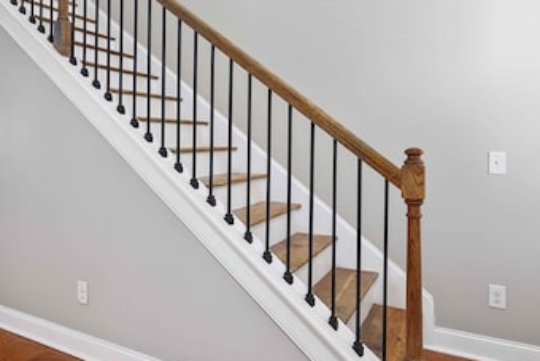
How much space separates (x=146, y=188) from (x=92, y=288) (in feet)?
2.19

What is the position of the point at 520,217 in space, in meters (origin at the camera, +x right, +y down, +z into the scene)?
(1.25, 0.17, 2.45)

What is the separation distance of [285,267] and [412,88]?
1.28m

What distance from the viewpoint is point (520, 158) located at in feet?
7.93

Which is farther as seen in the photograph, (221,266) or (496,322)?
(496,322)

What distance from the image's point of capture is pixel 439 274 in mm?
2636

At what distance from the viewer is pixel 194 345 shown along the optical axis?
6.87 ft

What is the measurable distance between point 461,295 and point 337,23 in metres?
1.67

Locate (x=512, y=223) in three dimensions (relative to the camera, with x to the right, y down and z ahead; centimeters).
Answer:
(122, 20, 247)

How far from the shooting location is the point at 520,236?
8.09 ft

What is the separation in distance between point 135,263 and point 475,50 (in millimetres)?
2055

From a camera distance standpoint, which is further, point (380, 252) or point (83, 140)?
point (380, 252)

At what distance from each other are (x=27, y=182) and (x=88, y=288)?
0.73 metres

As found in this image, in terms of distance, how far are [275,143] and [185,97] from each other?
0.83 m

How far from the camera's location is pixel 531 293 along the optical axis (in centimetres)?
248

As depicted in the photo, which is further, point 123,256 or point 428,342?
point 428,342

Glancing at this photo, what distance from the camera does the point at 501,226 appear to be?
2.49 metres

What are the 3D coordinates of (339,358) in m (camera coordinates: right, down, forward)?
(0.24, 0.65, 1.78)

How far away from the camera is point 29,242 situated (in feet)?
8.41

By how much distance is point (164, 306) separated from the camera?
2.15 meters

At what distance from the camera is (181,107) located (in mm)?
3205
